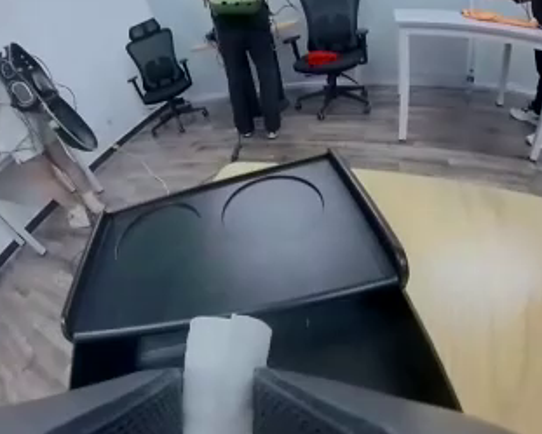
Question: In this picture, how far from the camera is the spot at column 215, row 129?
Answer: 2.47 metres or so.

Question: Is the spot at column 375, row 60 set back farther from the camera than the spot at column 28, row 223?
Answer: yes

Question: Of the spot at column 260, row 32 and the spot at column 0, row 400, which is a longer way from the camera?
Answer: The spot at column 260, row 32 is more distant.

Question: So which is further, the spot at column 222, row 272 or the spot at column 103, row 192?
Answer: the spot at column 103, row 192

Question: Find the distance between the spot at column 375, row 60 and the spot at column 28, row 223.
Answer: Roughly 3.72 metres in a straight line.

